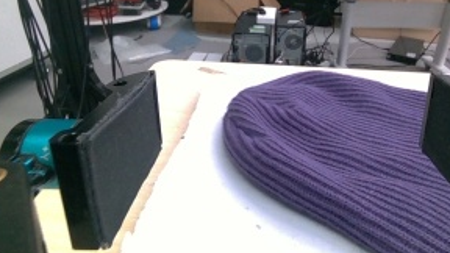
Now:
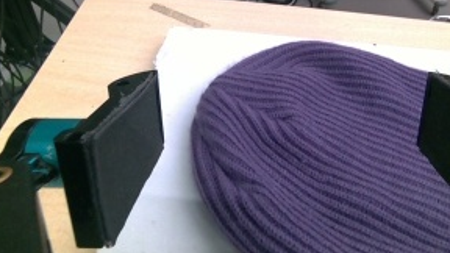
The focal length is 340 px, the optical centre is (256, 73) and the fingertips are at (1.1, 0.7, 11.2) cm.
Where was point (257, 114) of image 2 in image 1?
[270, 105]
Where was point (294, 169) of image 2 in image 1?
[295, 136]
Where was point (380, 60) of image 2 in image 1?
[369, 81]
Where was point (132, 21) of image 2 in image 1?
[183, 76]
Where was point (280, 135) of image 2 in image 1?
[286, 115]
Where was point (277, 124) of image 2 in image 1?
[284, 109]
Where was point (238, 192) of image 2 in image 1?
[253, 139]
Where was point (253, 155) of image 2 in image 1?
[265, 125]
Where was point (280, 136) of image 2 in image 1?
[286, 116]
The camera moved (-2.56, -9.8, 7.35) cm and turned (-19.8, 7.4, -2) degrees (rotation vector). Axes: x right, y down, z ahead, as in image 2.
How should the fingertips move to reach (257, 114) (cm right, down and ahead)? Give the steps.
Match in image 1: (270, 105)
Lens distortion: small
With the camera's turn undone = (270, 105) rotated by (19.8, -7.4, 2) degrees = (226, -15)
Parallax in y = -15 - 114 = -129 px
Pixels from centre = -15 - 73 = -88 px
Depth = (focal length * move down - pixels from centre * move ahead) / parallax = (340 * (-9.8) - (-88) * 7.35) / (-129) = (-3332 - (-646.8)) / (-129) = -2685.2 / (-129) = 20.8 cm
Right of the camera = (x - centre x) * depth / focal length = (257 - 256) * 20.8 / 340 = 0.1 cm
Down from the camera = (y - centre y) * depth / focal length = (114 - 73) * 20.8 / 340 = 2.5 cm
Offset = (right, down, depth) - fingertips = (0.1, 2.5, 20.8) - (1.1, 0.7, 11.2) = (-1.0, 1.8, 9.6) cm
Between the fingers? no
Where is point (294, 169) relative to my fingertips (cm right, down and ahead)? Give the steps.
Match in image 1: (295, 136)
Lens distortion: small
With the camera's turn undone = (295, 136) rotated by (19.8, -7.4, 2) degrees = (250, 18)
Parallax in y = 18 - 169 = -151 px
Pixels from centre = 18 - 73 = -55 px
Depth = (focal length * move down - pixels from centre * move ahead) / parallax = (340 * (-9.8) - (-55) * 7.35) / (-151) = (-3332 - (-404.25)) / (-151) = -2927.75 / (-151) = 19.4 cm
Right of the camera = (x - centre x) * depth / focal length = (294 - 256) * 19.4 / 340 = 2.2 cm
Down from the camera = (y - centre y) * depth / focal length = (169 - 73) * 19.4 / 340 = 5.5 cm
Offset = (right, down, depth) - fingertips = (2.2, 5.5, 19.4) - (1.1, 0.7, 11.2) = (1.1, 4.8, 8.2) cm
Between the fingers? no
